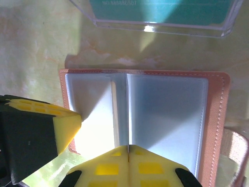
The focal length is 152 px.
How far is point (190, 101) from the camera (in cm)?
10.9
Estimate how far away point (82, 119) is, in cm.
16.2
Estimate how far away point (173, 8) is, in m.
0.09
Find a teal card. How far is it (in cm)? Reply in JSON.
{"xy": [163, 7], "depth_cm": 9.5}
